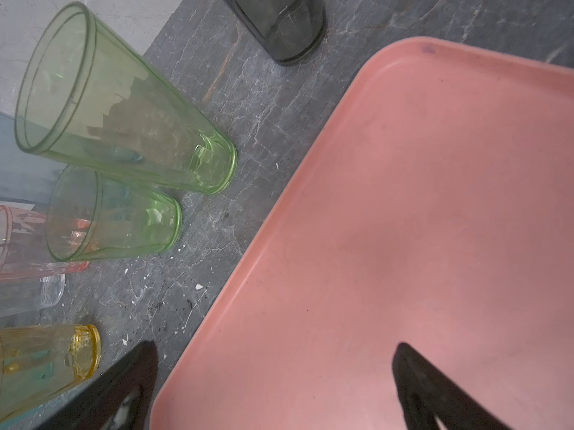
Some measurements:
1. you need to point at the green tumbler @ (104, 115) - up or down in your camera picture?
up
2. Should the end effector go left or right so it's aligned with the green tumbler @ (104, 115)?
left
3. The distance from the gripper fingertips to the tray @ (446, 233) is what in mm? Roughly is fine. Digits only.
129
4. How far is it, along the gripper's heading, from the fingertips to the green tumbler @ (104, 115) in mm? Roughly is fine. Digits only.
80
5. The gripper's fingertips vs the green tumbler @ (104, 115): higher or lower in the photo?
lower
